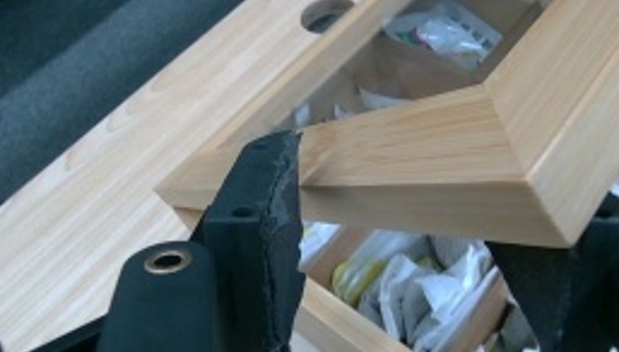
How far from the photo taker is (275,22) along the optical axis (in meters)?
0.46

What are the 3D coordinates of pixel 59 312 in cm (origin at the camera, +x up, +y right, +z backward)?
(-8.3, -15.1, -33.0)

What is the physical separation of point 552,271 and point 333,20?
15.38 inches

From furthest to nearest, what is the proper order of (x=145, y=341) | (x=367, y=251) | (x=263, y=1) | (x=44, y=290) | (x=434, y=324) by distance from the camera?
(x=263, y=1)
(x=44, y=290)
(x=367, y=251)
(x=434, y=324)
(x=145, y=341)

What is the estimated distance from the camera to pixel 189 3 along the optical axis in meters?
1.69

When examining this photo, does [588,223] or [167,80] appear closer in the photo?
[588,223]

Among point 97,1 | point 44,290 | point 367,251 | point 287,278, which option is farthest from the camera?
point 97,1

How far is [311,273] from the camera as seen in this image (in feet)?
0.76

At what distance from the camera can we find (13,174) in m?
1.40

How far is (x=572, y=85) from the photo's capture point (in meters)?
0.08

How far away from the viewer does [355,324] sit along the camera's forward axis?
0.20 metres

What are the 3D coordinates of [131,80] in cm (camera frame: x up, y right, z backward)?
(26.5, -49.3, -152.3)

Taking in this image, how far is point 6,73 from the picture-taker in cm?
166.9

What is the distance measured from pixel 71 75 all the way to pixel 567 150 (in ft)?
5.61

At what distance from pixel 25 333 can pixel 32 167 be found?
3.936ft

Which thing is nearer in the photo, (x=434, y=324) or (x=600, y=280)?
(x=600, y=280)

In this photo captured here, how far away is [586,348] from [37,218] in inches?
14.97

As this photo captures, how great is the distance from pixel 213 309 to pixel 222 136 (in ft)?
0.70

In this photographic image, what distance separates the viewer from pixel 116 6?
5.802 feet

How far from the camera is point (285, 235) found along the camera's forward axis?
92mm

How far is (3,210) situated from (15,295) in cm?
7.6

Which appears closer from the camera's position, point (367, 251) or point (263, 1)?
point (367, 251)

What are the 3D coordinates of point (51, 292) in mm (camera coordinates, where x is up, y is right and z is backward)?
(-73, -159, -340)
